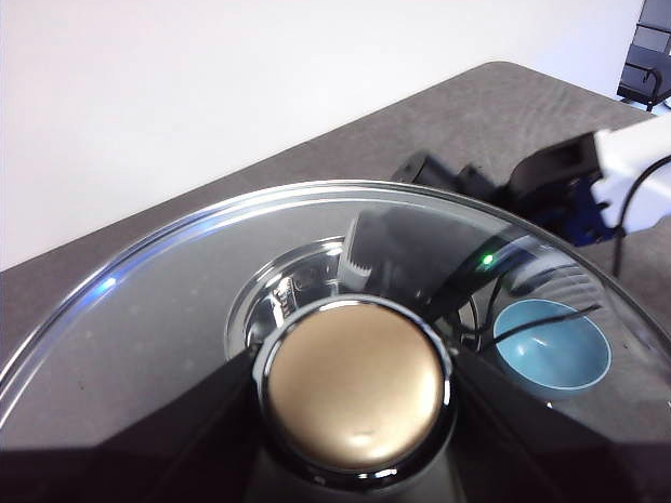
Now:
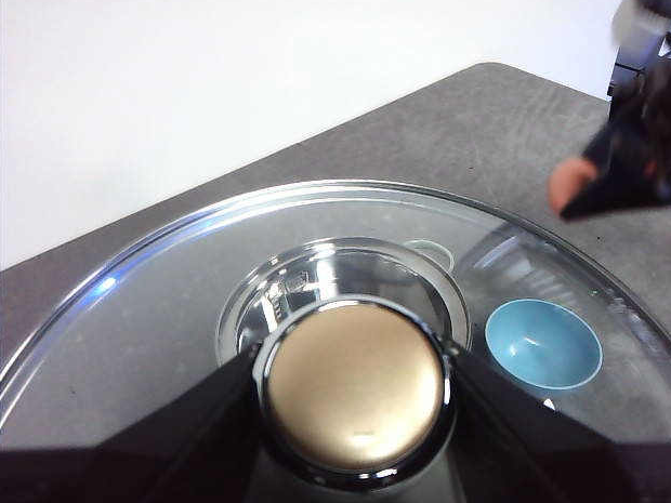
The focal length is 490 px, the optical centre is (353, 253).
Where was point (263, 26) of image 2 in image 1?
[272, 25]
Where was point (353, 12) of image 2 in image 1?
[362, 11]
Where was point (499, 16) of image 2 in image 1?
[508, 15]
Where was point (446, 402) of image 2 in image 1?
on the gripper
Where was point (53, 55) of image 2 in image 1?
[65, 54]
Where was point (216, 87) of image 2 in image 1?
[226, 86]
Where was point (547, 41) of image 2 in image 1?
[556, 40]
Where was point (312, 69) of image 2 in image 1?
[320, 68]
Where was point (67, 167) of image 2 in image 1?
[78, 165]
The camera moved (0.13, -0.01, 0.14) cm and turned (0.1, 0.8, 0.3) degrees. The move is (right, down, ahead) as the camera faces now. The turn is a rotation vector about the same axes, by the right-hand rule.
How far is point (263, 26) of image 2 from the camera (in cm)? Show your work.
Match in image 1: (272, 25)
Lens distortion: small
With the camera's turn undone = (272, 25) rotated by (-0.1, -0.8, -0.3) degrees = (264, 26)
Shift in x = 264 - 263 = 1 px, too small to triangulate
Depth by eye ≈ 82.0 cm
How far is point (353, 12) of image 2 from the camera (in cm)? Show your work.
Match in image 1: (362, 11)
Lens distortion: small
With the camera's turn undone = (362, 11) rotated by (-0.1, -0.8, -0.3) degrees = (354, 12)
Shift in x = 354 - 353 = 1 px, too small to triangulate
Depth by eye ≈ 91.1 cm
